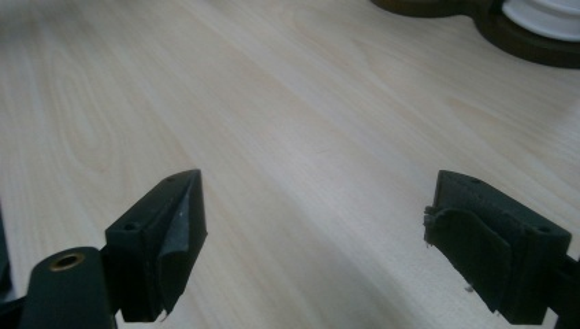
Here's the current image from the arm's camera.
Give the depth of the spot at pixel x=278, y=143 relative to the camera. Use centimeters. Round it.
about 18 centimeters
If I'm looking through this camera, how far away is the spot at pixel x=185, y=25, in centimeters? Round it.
about 27 centimeters
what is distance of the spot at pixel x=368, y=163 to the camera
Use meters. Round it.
about 0.17 meters
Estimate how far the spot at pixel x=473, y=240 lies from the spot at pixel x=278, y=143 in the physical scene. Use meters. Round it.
about 0.13 meters
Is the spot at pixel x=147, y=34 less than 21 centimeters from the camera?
nope
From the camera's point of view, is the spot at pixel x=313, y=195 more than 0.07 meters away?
yep
